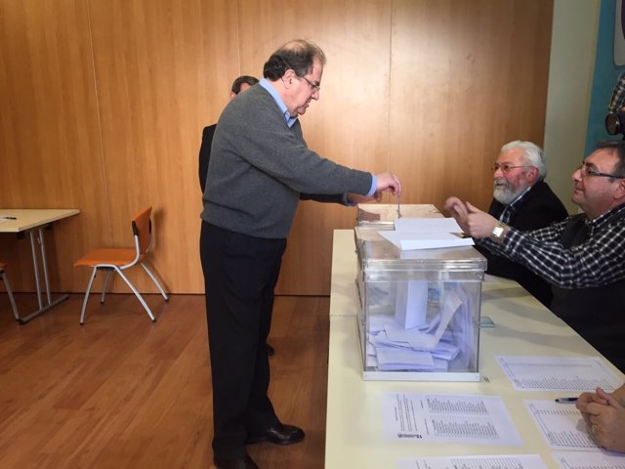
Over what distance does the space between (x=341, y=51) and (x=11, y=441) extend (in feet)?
10.1

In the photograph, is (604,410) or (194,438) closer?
(604,410)

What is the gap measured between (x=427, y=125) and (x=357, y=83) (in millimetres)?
603

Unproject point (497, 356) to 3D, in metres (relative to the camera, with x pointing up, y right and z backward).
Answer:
(-0.33, 0.51, -1.37)

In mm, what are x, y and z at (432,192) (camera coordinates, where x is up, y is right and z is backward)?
(319, 918, -3840)

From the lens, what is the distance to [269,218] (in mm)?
1721

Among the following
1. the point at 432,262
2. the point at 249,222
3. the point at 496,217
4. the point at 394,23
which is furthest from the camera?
the point at 394,23

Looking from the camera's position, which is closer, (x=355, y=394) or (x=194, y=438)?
(x=355, y=394)

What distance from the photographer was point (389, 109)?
12.2ft

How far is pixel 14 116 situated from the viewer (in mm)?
3979

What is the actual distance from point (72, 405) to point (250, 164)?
169cm

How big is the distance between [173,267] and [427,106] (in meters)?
2.37

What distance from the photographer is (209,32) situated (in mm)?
3691

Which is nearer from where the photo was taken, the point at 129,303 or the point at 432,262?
the point at 432,262

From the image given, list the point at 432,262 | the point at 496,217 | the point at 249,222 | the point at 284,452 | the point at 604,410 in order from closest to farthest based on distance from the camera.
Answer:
the point at 604,410, the point at 432,262, the point at 249,222, the point at 284,452, the point at 496,217

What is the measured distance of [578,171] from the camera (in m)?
1.89

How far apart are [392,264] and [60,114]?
3657 millimetres

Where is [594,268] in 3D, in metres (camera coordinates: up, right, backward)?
(-0.11, 0.91, -1.61)

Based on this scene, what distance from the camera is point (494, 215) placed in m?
2.58

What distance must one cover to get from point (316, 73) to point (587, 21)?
105 inches

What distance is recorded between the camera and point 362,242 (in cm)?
134

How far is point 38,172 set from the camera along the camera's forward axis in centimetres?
404

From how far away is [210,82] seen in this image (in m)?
3.77
